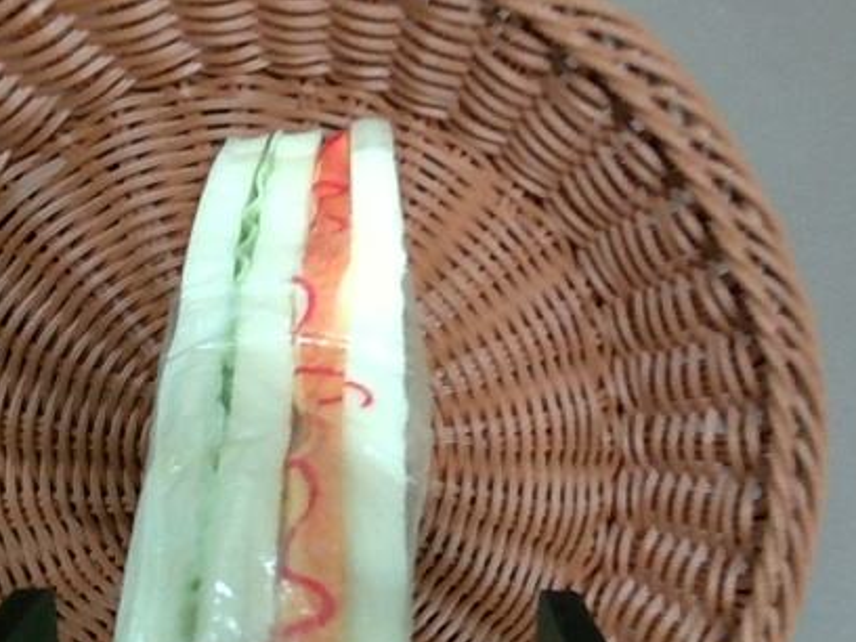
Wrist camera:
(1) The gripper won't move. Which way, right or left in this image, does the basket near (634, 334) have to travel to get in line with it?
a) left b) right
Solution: a)
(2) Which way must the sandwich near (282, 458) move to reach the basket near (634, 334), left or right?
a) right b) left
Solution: a)
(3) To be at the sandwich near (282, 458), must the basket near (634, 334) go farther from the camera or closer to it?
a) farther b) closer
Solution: b)
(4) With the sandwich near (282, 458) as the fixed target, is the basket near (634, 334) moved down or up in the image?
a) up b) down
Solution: b)
